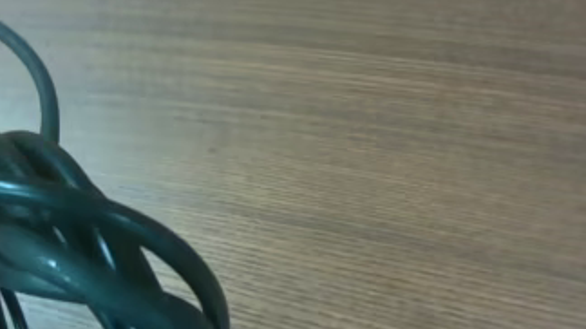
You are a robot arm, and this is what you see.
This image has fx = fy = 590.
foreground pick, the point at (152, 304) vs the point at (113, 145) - The point at (152, 304).
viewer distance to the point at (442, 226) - 11.1 inches.
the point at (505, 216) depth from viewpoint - 11.1 inches.
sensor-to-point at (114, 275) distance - 3.1 inches.
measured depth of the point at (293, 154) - 11.9 inches.
